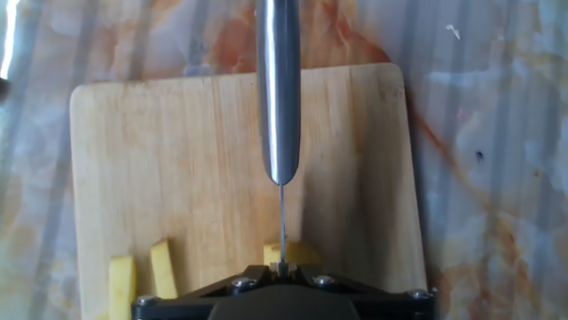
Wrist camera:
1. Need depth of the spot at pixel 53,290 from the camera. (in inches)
12.0 inches
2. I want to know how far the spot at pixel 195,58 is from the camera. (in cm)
31.8 centimetres
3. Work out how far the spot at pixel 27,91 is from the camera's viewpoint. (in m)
0.312 metres
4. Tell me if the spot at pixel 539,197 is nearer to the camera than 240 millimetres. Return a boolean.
false
